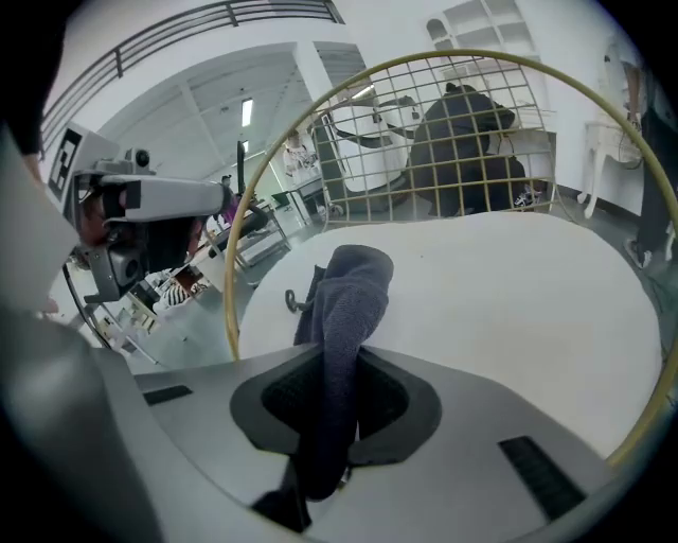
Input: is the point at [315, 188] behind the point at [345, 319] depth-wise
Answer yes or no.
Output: yes
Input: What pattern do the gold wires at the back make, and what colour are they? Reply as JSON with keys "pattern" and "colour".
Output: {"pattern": "grid", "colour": "gold"}
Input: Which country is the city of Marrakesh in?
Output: Morocco
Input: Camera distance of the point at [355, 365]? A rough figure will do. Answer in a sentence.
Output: The point at [355, 365] is at a depth of 9 centimeters.
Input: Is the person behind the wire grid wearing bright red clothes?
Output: No, dark clothes.
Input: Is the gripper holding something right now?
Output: Yes, it is holding a dark piece of fabric.
